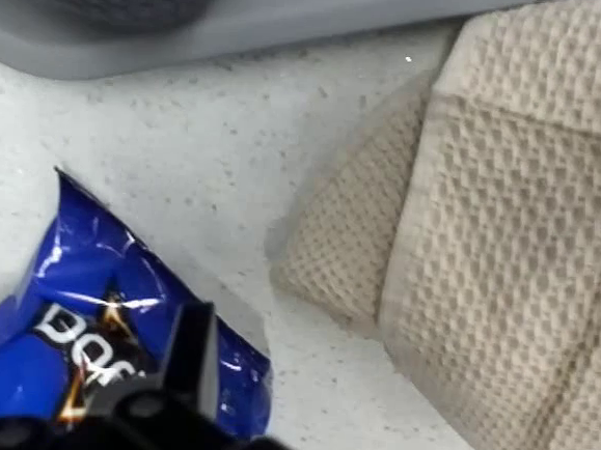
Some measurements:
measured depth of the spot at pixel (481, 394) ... 239 millimetres
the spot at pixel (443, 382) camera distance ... 244 millimetres
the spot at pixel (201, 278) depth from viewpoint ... 307 millimetres
